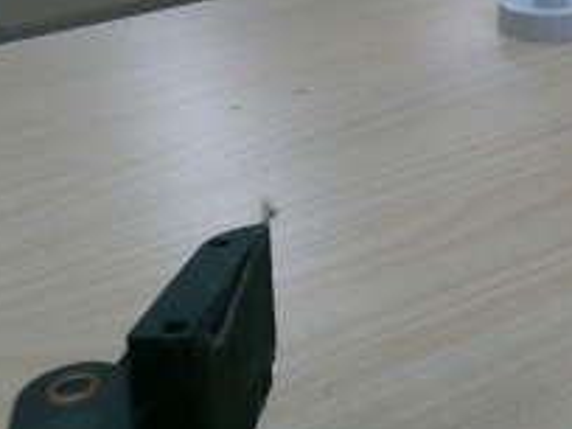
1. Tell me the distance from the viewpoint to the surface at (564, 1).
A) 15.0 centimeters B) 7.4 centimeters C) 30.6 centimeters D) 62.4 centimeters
C)
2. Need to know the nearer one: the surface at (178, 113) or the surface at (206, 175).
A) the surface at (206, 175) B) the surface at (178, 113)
A)
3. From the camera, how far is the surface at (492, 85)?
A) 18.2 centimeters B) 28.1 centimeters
B)
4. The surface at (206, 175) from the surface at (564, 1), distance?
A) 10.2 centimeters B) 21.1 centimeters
B)
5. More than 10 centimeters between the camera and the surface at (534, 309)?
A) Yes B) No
A)
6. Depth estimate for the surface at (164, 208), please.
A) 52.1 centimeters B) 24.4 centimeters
B)
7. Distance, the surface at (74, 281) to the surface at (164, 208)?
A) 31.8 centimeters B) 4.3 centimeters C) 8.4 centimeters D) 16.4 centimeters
B)
